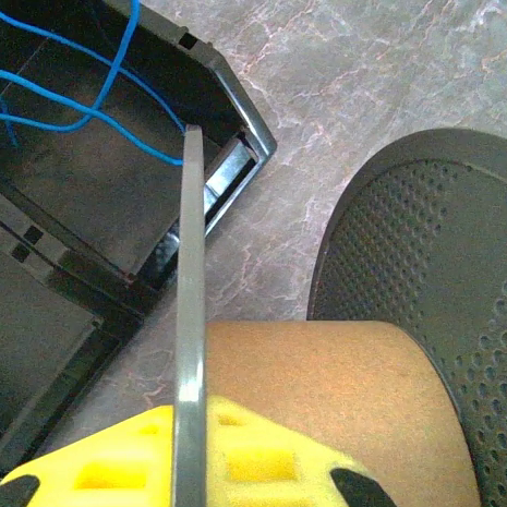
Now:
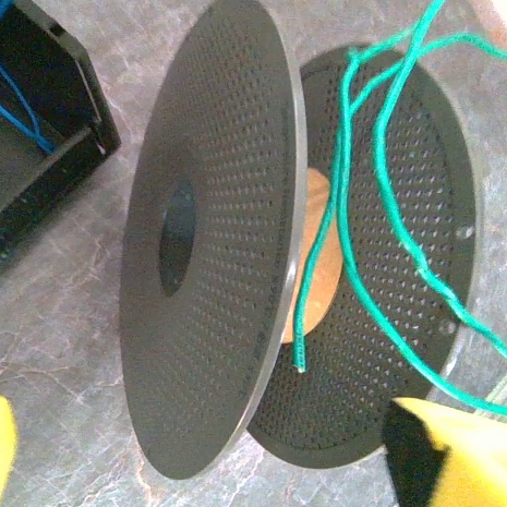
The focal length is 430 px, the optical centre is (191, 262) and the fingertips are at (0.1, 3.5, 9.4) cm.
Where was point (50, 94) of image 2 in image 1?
[194, 102]
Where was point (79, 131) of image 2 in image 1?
[228, 142]
